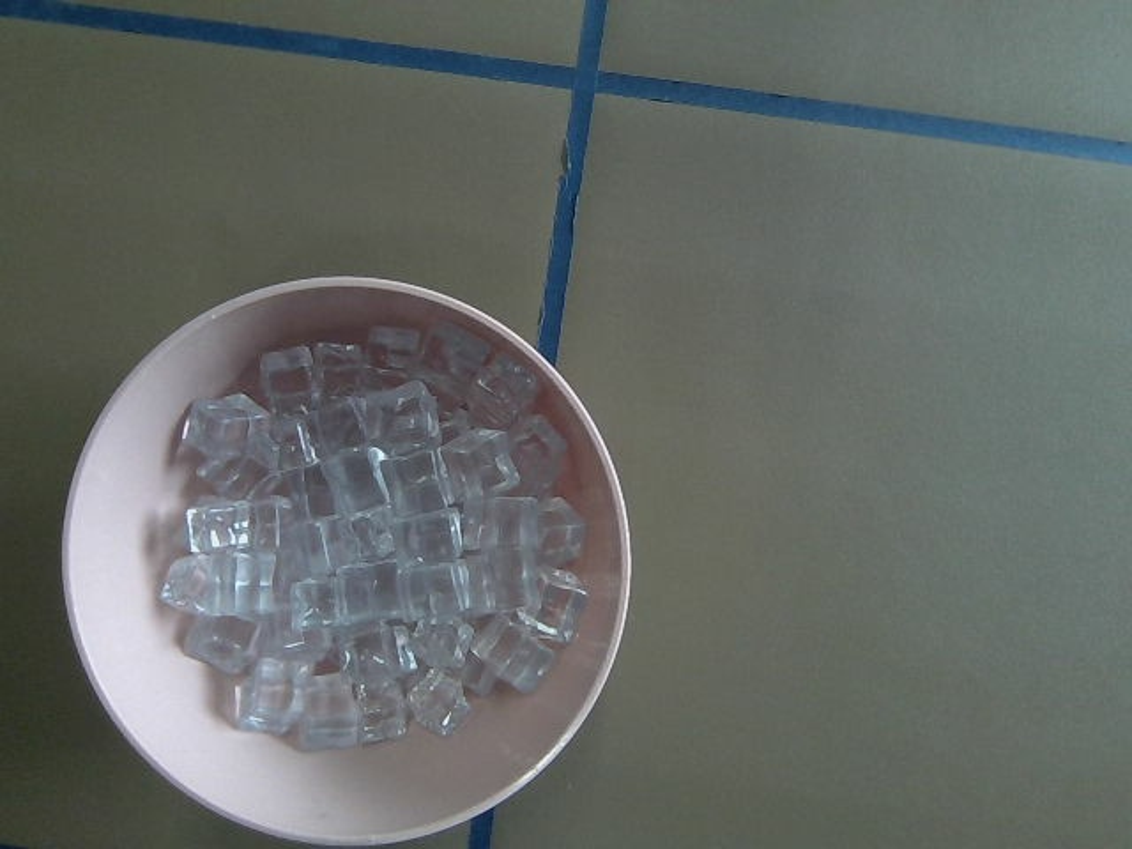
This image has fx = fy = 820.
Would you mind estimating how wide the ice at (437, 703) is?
2.4 centimeters.
